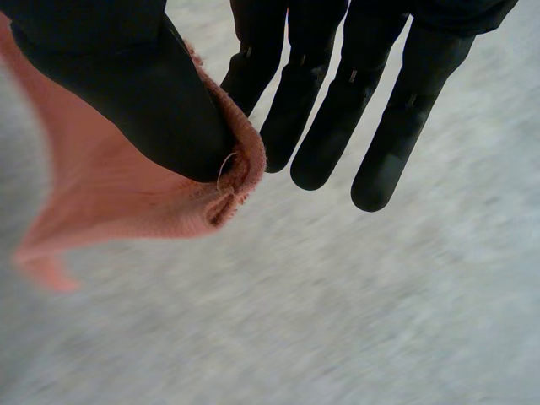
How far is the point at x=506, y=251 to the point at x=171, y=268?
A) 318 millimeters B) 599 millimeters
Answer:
B
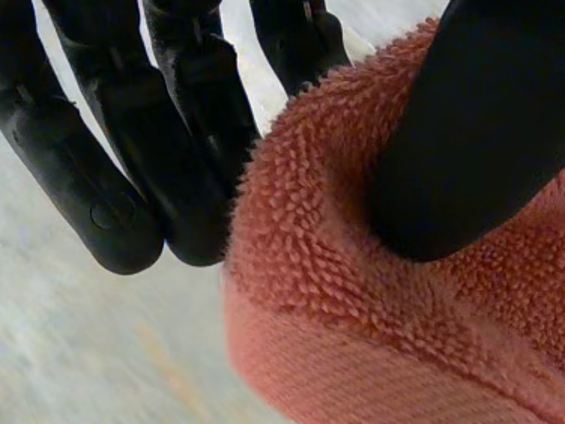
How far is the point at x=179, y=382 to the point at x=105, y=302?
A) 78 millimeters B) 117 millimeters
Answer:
B
